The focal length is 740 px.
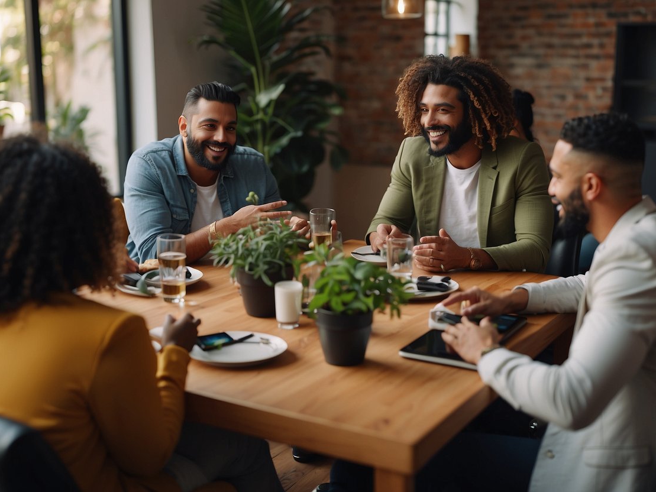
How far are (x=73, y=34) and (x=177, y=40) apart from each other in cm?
58

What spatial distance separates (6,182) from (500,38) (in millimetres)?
6633

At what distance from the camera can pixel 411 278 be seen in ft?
6.49

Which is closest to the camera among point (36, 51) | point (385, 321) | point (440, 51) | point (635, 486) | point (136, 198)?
point (635, 486)

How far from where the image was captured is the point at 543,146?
7021 mm

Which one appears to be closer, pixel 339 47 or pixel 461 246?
pixel 461 246

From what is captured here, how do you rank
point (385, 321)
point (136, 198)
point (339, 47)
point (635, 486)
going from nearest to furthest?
point (635, 486) < point (385, 321) < point (136, 198) < point (339, 47)

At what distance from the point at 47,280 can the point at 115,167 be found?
334 centimetres

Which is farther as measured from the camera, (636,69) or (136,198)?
(636,69)

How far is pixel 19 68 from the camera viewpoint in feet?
12.5

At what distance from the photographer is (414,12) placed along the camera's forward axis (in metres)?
3.89

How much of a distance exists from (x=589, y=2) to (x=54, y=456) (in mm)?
6742

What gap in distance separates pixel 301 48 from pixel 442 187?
6.58 feet

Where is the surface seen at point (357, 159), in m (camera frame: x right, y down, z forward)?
(0.23, -0.69, 5.89)

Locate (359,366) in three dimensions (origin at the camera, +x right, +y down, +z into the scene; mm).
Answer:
(63, 237, 1460)

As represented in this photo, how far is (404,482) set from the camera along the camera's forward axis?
1.16m

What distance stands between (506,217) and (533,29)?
16.4 feet

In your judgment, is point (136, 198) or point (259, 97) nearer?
point (136, 198)

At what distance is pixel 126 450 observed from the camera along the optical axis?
121cm

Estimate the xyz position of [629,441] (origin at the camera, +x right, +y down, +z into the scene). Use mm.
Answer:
(531, 345, 1314)

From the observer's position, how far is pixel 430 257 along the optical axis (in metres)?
2.20

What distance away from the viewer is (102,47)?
167 inches

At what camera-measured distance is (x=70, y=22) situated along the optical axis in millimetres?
4019
